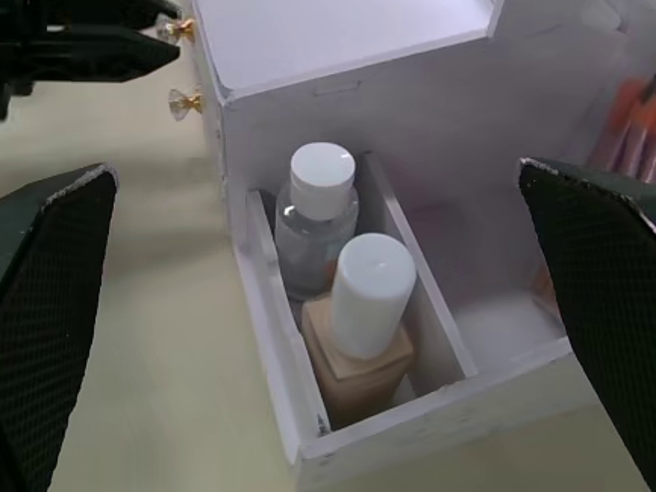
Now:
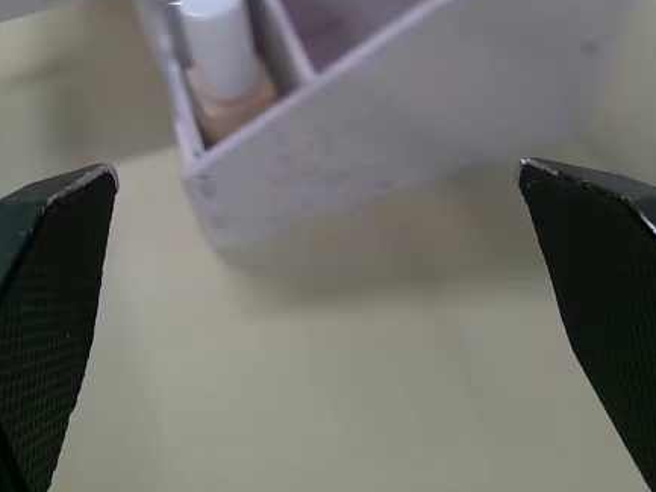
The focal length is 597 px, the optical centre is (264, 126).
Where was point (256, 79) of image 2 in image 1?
[394, 336]
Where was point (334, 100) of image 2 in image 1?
[499, 390]
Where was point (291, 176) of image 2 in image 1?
[415, 441]
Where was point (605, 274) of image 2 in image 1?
on the gripper
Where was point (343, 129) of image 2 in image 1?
[491, 406]
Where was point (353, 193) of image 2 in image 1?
[464, 441]
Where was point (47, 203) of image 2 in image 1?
on the gripper
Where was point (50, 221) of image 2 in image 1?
on the gripper
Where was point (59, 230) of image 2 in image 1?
on the gripper
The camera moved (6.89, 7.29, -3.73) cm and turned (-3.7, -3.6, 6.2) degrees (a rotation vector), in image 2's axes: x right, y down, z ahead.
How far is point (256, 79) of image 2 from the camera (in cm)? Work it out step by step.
In image 1: (394, 336)
Lens distortion: small
With the camera's turn undone = (394, 336) rotated by (3.7, 3.6, -6.2) degrees = (451, 280)
Disparity in y = 280 - 79 = 201 px
Pixels from centre = 280 - 126 = 154 px
Depth = (focal length * move down - pixels from centre * move ahead) / disparity = (597 * 7.29 - 154 * (-3.73)) / 201 = (4352.13 - (-574.42)) / 201 = 4926.55 / 201 = 24.5 cm
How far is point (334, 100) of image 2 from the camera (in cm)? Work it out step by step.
In image 1: (499, 390)
Lens distortion: small
With the camera's turn undone = (499, 390) rotated by (3.7, 3.6, -6.2) degrees = (562, 323)
Disparity in x = 562 - 334 = 228 px
Pixels from centre = 562 - 264 = 298 px
Depth = (focal length * move right - pixels from centre * move ahead) / disparity = (597 * 6.89 - 298 * (-3.73)) / 228 = (4113.33 - (-1111.54)) / 228 = 5224.87 / 228 = 22.9 cm
